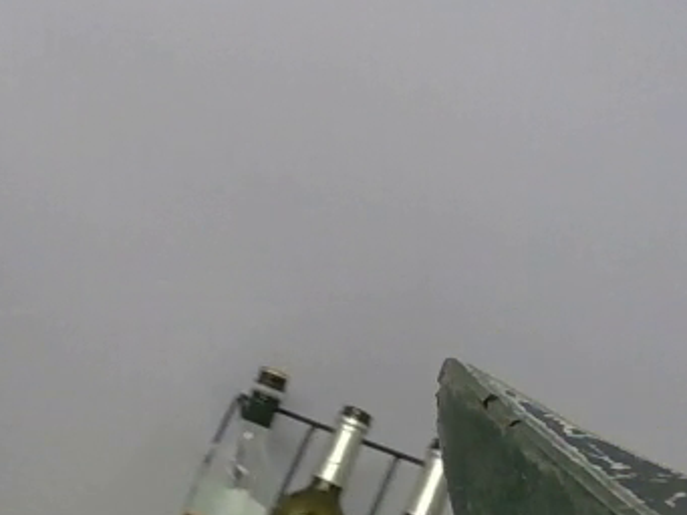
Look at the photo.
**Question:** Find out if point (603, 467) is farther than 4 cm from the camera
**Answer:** Yes.

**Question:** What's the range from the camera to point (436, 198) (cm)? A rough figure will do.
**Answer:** Around 83 cm.

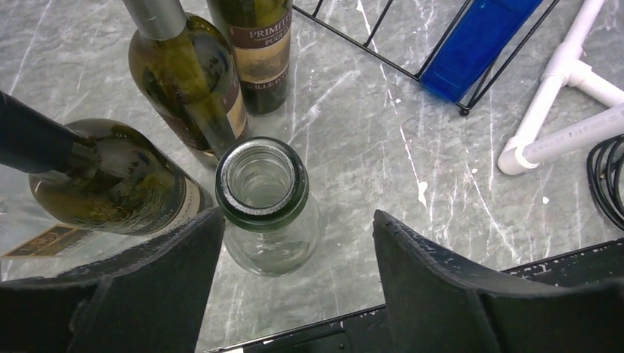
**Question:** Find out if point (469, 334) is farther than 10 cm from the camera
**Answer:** No.

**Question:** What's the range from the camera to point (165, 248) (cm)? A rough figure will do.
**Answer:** Around 9 cm.

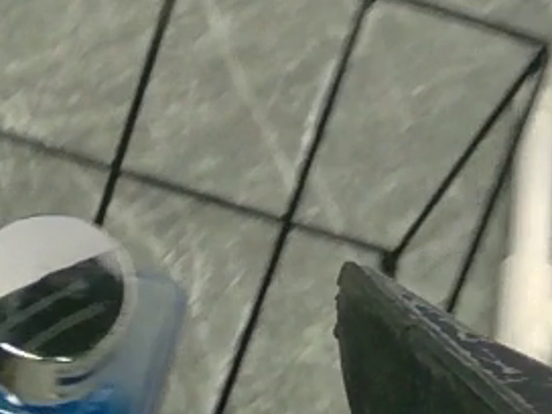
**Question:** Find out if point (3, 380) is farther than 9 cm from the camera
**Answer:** Yes.

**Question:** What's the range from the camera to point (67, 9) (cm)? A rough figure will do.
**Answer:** Around 62 cm.

